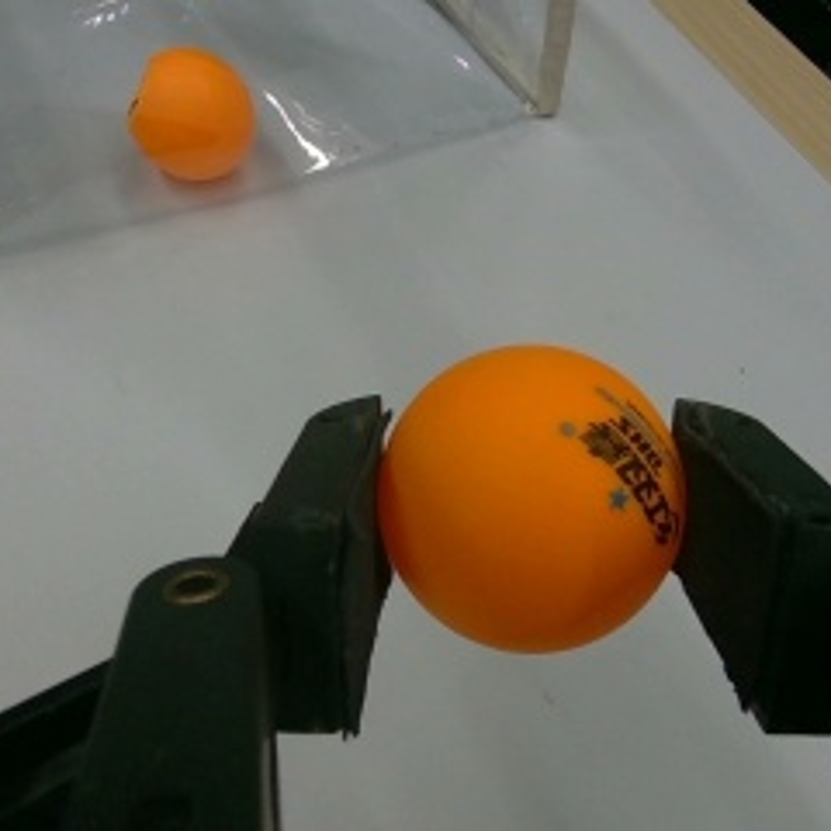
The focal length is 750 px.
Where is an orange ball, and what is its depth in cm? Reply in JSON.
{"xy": [531, 503], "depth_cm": 8.1}
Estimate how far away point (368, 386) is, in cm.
22.9
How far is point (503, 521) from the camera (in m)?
0.08
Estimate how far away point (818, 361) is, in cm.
27.1
